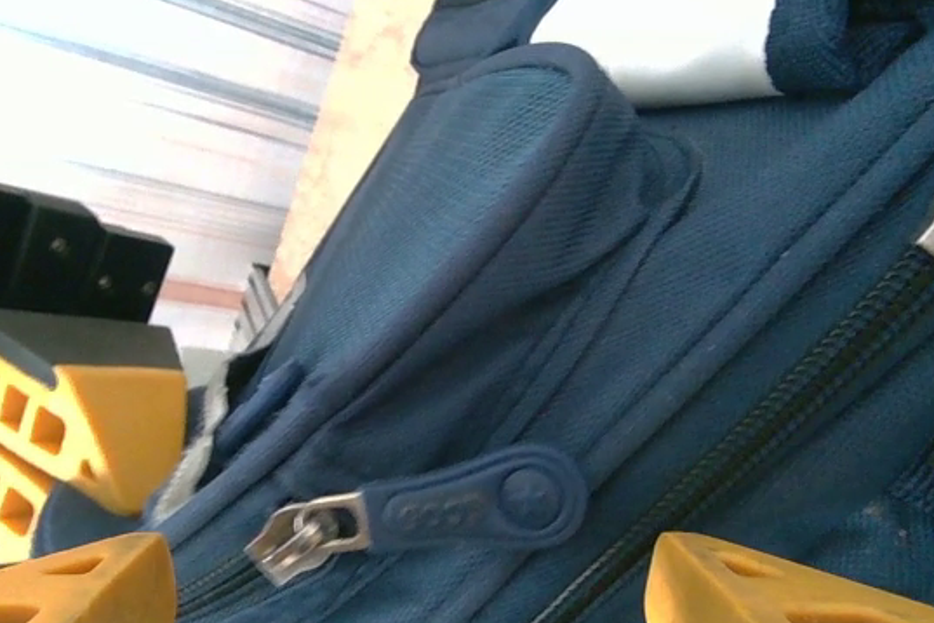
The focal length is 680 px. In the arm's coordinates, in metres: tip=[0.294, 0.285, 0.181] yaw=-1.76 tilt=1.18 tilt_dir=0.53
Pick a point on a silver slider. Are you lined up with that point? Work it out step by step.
Silver slider: at (310, 536)
Spot straight below the gripper: (492, 575)
Error right in the picture ≈ -0.013 m
Error up in the picture ≈ 0.006 m
Picture right, in the arm's axes = (cos(yaw), sin(yaw)) = (cos(-1.76), sin(-1.76)) = (-0.188, -0.982)
Picture up, in the arm's axes = (-sin(yaw), cos(yaw)) = (0.982, -0.188)
Move = error right × picture right + error up × picture up = -0.013 × (-0.188, -0.982) + 0.006 × (0.982, -0.188) = (0.008, 0.012) m
Goal = tip + move = (0.294, 0.285) + (0.008, 0.012) = (0.302, 0.297) m
Length of the move = √(0.008² + 0.012²) = 0.014 m
Lined up (within 0.02 m)? 0.014 < 0.02, so yes
